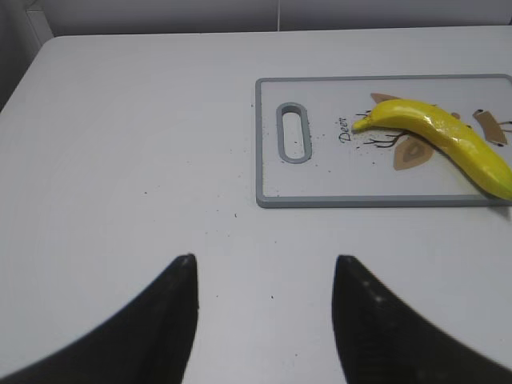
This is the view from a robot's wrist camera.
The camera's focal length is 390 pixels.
How far left or right should I steer the arm to line up with the board at [321, 181] (cm)?
right 6.7 cm
how far forward must the claw go to be level with the board at [321, 181]
I need it in cm.
about 31.1 cm
